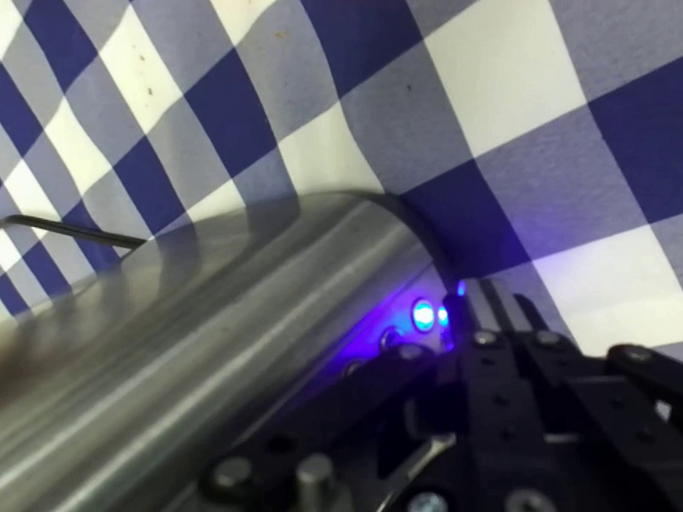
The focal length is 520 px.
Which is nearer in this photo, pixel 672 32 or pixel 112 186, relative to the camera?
pixel 672 32

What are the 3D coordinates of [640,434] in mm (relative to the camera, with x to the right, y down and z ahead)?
(50, 30, 84)

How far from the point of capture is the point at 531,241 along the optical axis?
19.1 centimetres

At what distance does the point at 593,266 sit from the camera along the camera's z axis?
0.18m

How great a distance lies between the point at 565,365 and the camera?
0.370 ft

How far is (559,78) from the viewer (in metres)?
0.16

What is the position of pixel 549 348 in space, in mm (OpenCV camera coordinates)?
(50, 22, 121)

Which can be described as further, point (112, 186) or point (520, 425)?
point (112, 186)

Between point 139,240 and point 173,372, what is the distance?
213mm

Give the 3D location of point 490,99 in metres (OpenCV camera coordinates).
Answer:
(0.052, -0.054, 0.178)

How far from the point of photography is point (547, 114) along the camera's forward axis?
0.17 m

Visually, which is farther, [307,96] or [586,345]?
[307,96]

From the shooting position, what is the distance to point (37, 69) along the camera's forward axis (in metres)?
0.31

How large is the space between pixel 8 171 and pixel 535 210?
0.36 metres

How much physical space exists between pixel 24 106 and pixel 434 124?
0.27m

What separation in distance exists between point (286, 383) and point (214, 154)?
0.15 metres

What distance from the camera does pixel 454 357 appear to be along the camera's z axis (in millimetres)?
122

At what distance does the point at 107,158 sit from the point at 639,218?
0.28 meters

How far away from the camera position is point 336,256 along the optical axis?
174 mm

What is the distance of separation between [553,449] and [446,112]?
133 mm

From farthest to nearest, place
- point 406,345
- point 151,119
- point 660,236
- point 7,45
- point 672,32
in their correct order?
1. point 7,45
2. point 151,119
3. point 660,236
4. point 672,32
5. point 406,345

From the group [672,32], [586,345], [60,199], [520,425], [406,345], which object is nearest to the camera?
[520,425]

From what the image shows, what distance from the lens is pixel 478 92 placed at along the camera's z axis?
7.06 inches
